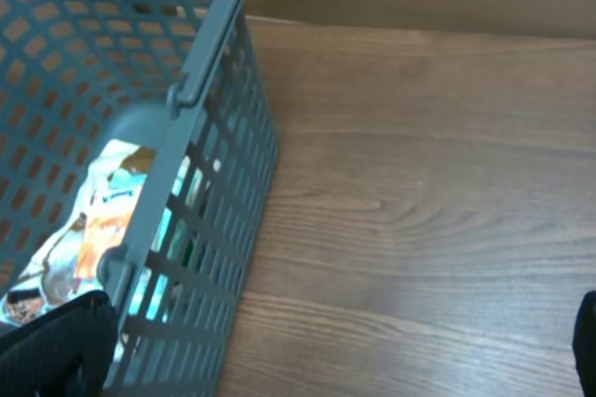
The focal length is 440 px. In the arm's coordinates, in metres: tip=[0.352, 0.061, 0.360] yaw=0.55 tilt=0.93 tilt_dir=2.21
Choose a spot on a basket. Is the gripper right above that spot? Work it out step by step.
Basket: at (211, 80)
Where the gripper would land: (377, 365)
Gap right in the picture: about -0.086 m
Gap up in the picture: about 0.144 m
Picture right, in the arm's axes = (cos(yaw), sin(yaw)) = (cos(0.55), sin(0.55)) = (0.853, 0.523)
Picture up, in the arm's axes = (-sin(yaw), cos(yaw)) = (-0.523, 0.853)
Move = gap right * picture right + gap up * picture up = -0.086 * (0.853, 0.523) + 0.144 * (-0.523, 0.853) = (-0.149, 0.078) m
Target = tip + move = (0.352, 0.061) + (-0.149, 0.078) = (0.203, 0.139) m
Length of the move = sqrt((-0.149)^2 + 0.078^2) = 0.168 m
Lined up (within 0.02 m)? 0.168 >= 0.02, so no
